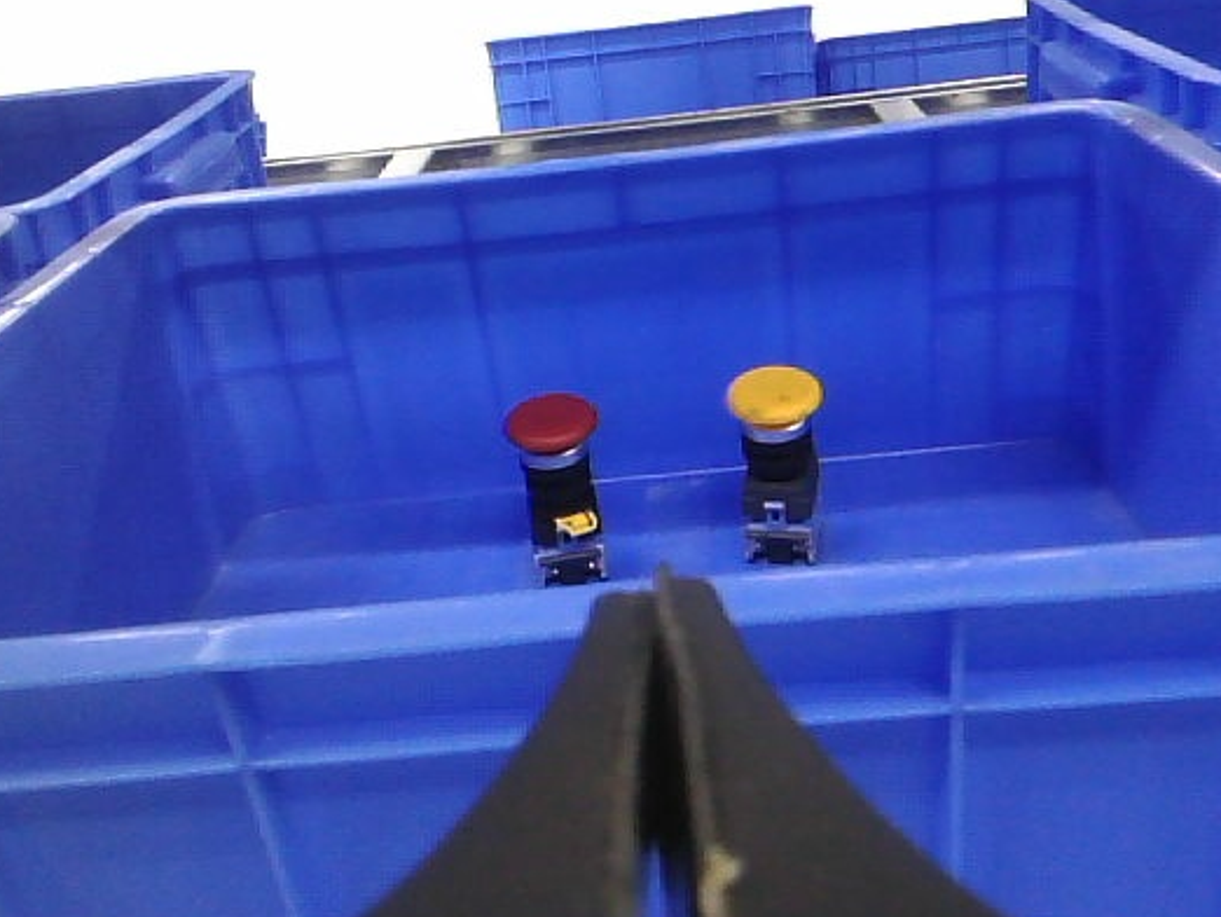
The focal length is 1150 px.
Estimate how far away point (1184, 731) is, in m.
0.224
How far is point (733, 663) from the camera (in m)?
0.095
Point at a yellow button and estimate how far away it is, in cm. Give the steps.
Position in the image: (773, 396)
Endpoints: (728, 396), (822, 396)
Size in the image = 822 − 728 = 94 px
Physical size ≈ 3.7 cm
Distance = focal length × physical size / size in the image = 1150 × 3.7 / 94 = 45.3 cm
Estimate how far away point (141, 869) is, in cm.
24.1
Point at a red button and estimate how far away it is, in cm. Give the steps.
Position in the image: (543, 424)
Endpoints: (506, 423), (597, 423)
Size in the image = 597 − 506 = 91 px
Physical size ≈ 3.7 cm
Distance = focal length × physical size / size in the image = 1150 × 3.7 / 91 = 46.8 cm
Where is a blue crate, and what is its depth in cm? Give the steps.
Position in the image: (742, 57)
Endpoints: (497, 87), (813, 51)
Size in the image = √((813 − 497)² + (87 − 51)²) = 318 px
Physical size ≈ 42.5 cm
Distance = focal length × physical size / size in the image = 1150 × 42.5 / 318 = 153.7 cm
